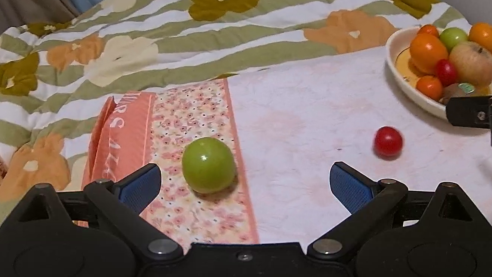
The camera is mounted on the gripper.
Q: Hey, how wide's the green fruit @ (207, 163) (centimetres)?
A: 5.0 cm.
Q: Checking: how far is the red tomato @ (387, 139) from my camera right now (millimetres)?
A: 259 mm.
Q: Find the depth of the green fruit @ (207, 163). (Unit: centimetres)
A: 24.7 cm.
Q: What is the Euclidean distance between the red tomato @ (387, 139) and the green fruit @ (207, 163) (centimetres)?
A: 18.1 cm.
